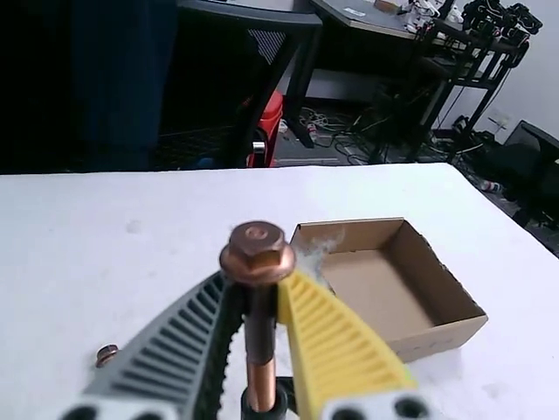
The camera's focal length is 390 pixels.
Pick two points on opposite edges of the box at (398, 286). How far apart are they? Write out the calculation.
True size: about 17.0 cm
Endpoints: (339, 221), (454, 348)
Apparent size = sqrt((454 - 339)^2 + (348 - 221)^2) = 171 px
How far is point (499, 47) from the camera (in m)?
1.83
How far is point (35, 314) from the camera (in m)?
0.32
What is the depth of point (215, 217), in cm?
46.3
